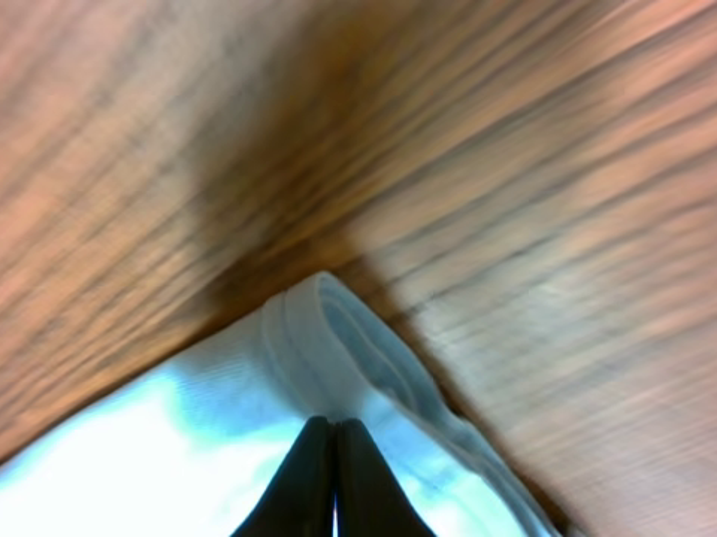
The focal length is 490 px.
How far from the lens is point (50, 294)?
0.12 metres

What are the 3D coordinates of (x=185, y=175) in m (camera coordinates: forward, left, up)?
(0.101, 0.037, 0.020)

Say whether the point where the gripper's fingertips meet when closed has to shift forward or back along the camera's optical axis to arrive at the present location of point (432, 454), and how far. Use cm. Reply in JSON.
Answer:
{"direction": "forward", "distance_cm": 2.6}

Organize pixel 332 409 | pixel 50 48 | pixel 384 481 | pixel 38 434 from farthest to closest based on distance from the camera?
pixel 38 434 → pixel 332 409 → pixel 50 48 → pixel 384 481

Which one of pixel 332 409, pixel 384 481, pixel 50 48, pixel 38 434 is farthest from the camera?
pixel 38 434

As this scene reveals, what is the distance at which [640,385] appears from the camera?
127mm

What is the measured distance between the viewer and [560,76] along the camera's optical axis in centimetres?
9.2

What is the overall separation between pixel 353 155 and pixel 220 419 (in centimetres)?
7.5

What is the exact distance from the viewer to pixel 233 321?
0.387 ft

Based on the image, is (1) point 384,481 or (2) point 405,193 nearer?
(1) point 384,481

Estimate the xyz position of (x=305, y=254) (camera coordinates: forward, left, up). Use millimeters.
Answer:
(110, 12, 3)

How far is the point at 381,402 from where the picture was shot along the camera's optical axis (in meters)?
0.11

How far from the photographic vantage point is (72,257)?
0.360 ft

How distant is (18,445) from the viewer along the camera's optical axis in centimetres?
14.0

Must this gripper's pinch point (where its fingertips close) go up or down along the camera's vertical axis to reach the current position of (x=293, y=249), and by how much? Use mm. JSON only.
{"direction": "up", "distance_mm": 39}

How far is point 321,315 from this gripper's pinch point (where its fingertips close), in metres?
0.03

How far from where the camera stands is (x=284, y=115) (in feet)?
0.31

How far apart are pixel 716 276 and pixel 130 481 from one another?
16.2cm

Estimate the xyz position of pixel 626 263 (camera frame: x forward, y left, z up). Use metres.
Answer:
(0.110, -0.059, 0.001)

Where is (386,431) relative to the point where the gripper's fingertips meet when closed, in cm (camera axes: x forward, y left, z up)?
(2.2, -1.2, -0.5)

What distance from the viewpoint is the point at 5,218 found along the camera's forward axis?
10.5 centimetres

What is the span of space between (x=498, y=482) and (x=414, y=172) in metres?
0.09

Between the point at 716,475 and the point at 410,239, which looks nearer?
the point at 410,239

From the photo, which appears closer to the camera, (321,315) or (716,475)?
(321,315)

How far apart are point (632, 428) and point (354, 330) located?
0.273 ft

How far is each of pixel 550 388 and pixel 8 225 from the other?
13.8cm

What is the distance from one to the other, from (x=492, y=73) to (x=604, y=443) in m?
0.11
